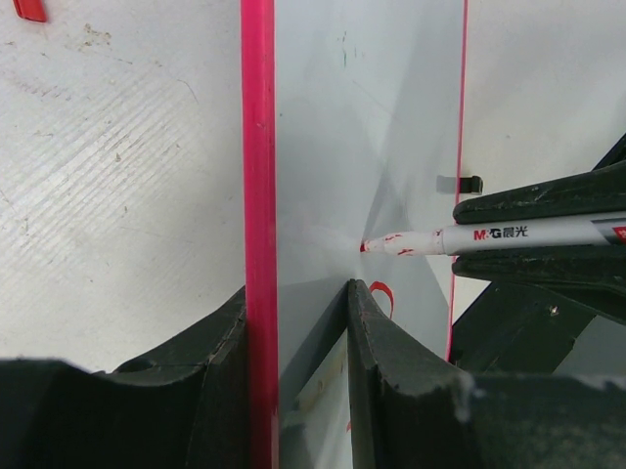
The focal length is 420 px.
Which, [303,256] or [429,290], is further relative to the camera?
[429,290]

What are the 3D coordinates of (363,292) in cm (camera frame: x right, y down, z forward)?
(1.5, 1.8, 12.8)

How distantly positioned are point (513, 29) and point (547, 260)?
326 millimetres

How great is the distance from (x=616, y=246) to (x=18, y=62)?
31.1cm

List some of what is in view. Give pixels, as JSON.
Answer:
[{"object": "red scrap", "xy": [28, 10]}]

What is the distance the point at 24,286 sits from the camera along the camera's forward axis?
0.885 feet

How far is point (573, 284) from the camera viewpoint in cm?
11.9

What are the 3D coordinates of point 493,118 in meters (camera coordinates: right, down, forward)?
(0.157, -0.101, 0.365)

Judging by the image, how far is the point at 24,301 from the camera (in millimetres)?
271

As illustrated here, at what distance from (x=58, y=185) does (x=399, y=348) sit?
261mm

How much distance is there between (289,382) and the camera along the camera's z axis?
115 millimetres

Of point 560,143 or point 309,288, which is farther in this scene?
point 560,143

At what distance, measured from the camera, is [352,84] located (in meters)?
0.14

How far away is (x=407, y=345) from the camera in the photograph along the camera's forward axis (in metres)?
0.09

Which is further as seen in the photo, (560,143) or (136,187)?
(560,143)

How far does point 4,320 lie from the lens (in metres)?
0.27

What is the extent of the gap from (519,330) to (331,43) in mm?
374

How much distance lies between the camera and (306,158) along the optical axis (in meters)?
0.12
